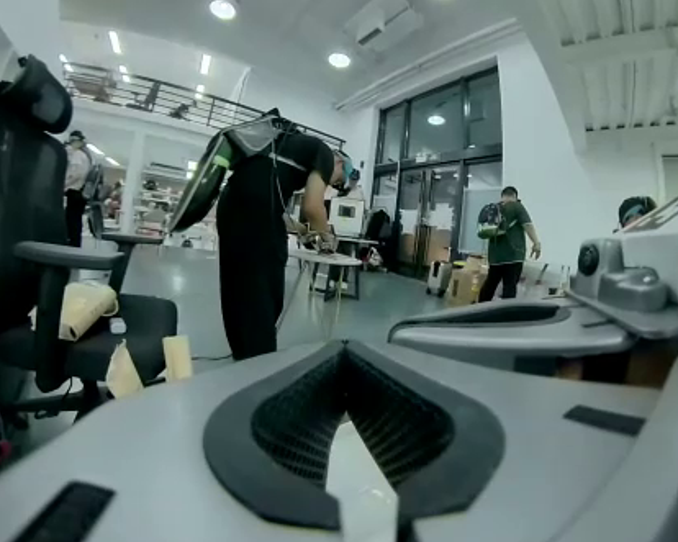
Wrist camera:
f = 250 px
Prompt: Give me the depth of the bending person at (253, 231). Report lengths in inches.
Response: 40.1 inches

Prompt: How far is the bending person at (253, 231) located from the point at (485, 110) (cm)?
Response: 545.0 centimetres

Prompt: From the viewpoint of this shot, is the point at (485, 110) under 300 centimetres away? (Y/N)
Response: N

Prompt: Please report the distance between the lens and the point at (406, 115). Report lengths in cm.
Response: 542.2 centimetres

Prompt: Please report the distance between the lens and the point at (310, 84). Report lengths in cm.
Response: 589.2 centimetres

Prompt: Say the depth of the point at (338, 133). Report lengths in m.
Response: 6.743 metres

